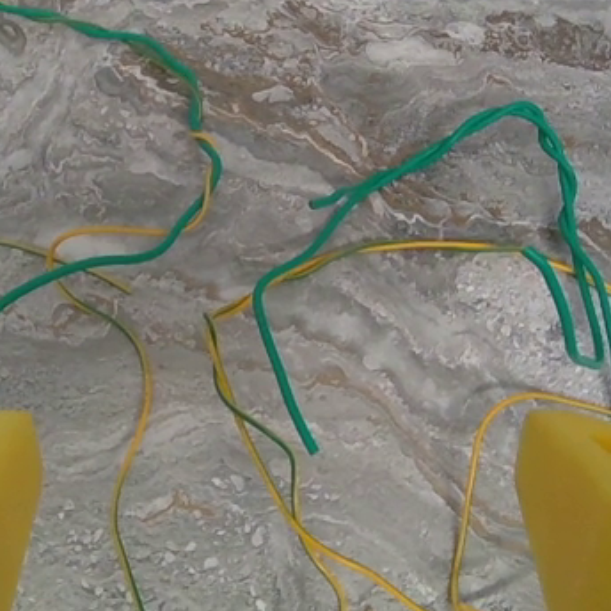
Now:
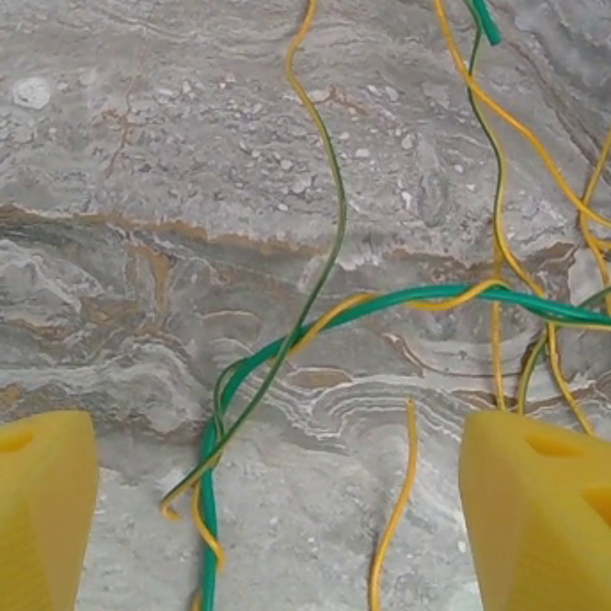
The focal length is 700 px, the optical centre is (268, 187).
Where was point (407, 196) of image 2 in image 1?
[261, 605]
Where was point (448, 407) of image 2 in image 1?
out of view
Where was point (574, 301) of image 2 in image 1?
out of view
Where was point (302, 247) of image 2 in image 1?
out of view
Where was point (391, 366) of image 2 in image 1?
out of view
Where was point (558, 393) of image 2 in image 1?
out of view
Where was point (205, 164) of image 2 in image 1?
out of view
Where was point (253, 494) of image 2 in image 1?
out of view
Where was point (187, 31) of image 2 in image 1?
hidden
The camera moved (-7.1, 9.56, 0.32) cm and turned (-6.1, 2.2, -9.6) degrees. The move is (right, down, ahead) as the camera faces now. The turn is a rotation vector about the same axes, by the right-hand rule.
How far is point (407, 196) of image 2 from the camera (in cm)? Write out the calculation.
Same point in image 1: (261, 605)
Lens distortion: small
Corrected for the turn = (261, 605) rotated by (6.1, -2.2, 9.6) degrees = (175, 502)
Disparity in y = 502 - 196 = 306 px
Pixels from centre = 502 - 187 = 315 px
Depth = (focal length * move down - pixels from centre * move ahead) / disparity = (700 * 9.56 - 315 * 0.32) / 306 = (6692 - 100.8) / 306 = 6591.2 / 306 = 21.5 cm
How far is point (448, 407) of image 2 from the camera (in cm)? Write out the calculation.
Same point in image 1: out of view, so can't triangulate
Estimated depth ≈ 19.4 cm
